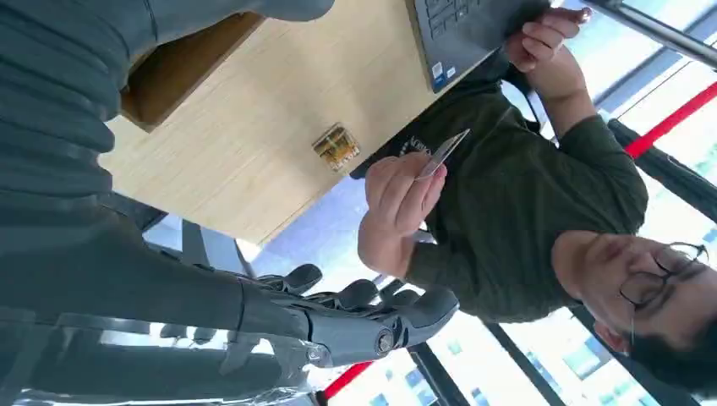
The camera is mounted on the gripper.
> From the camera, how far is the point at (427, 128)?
0.884 m
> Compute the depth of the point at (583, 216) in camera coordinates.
0.708 m
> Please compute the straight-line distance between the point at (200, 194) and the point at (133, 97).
0.253 m
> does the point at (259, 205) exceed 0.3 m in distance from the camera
yes
